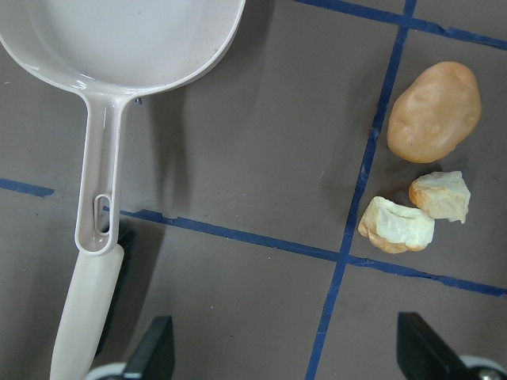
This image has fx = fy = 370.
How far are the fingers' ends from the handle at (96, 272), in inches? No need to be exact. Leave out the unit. 9
